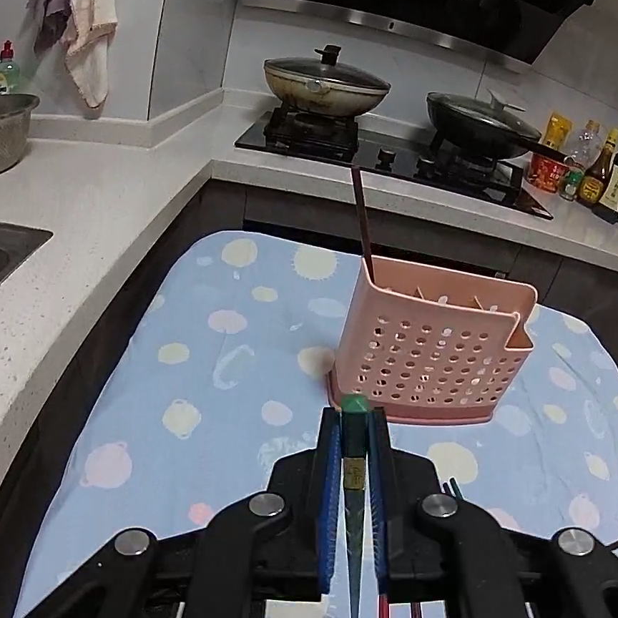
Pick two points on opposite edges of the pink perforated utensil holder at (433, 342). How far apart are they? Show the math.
True size ~ 15.7 cm
Edge pixels: (418, 423), (448, 269)
Size in pixels = sqrt((448 - 418)**2 + (423 - 269)**2) = 157 px
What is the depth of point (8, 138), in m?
0.523
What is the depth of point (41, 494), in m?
0.274
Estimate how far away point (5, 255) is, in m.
0.388
